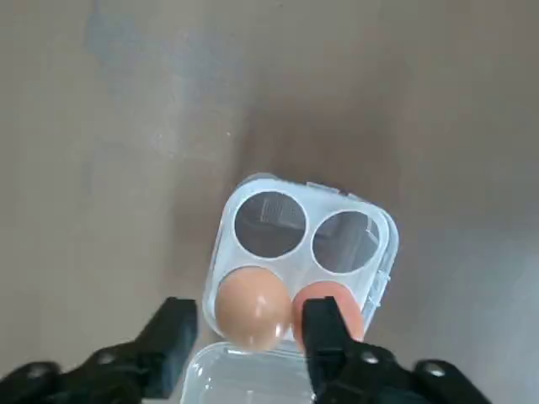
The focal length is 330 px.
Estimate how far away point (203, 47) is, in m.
0.18
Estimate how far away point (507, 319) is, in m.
0.25
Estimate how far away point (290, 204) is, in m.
0.21
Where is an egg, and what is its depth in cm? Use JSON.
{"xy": [253, 302], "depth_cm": 16.7}
